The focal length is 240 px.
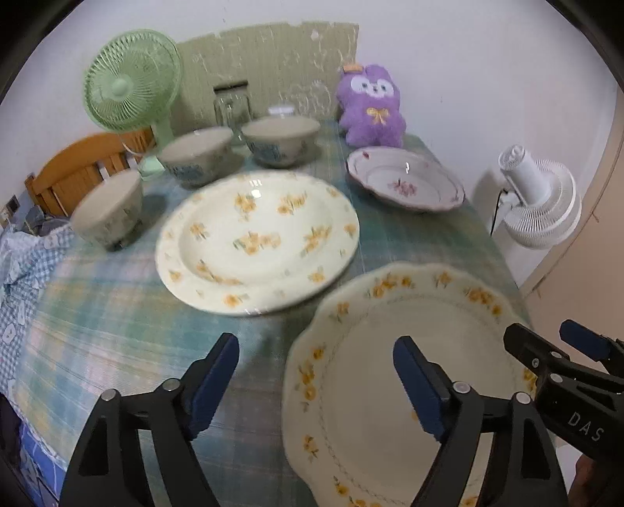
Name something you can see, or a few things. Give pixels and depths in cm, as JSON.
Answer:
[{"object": "checked tablecloth", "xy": [116, 304], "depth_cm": 20.0}, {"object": "scalloped plate", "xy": [367, 364], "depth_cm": 16.6}, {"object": "round flowered plate", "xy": [257, 242], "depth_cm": 24.8}, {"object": "pink-flowered dish", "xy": [406, 181], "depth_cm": 33.6}]

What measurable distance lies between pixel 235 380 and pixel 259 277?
0.095 metres

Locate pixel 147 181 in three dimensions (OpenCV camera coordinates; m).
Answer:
(-0.336, -0.181, 0.370)

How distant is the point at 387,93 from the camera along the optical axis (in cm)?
37.2

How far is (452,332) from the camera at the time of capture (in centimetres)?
18.3

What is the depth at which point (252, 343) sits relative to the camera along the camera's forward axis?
186 mm

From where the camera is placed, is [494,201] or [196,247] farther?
[494,201]

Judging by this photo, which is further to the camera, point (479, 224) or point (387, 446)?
point (479, 224)

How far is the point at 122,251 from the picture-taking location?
251 millimetres

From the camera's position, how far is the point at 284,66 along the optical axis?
15.74 inches

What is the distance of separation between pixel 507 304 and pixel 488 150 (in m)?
0.631

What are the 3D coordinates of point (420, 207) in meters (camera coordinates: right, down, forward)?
(0.123, -0.075, 0.254)

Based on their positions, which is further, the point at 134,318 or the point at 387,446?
the point at 134,318

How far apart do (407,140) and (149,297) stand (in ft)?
1.912

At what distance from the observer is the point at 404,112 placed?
47.8 centimetres

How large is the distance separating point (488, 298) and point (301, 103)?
1.849 feet

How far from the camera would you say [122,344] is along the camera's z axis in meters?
0.174

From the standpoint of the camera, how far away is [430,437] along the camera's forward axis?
132 millimetres
